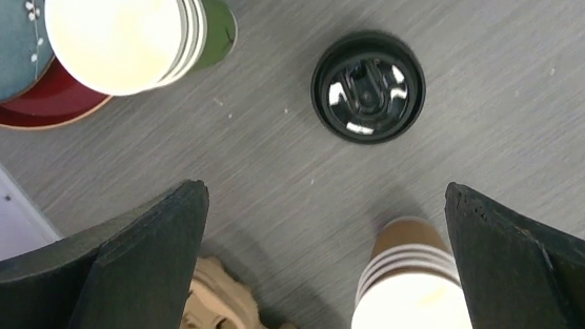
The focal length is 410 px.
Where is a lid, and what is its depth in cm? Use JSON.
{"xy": [367, 88], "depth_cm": 30.8}
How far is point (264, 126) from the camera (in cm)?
40.0
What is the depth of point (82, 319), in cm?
7.3
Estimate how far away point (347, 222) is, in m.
0.41
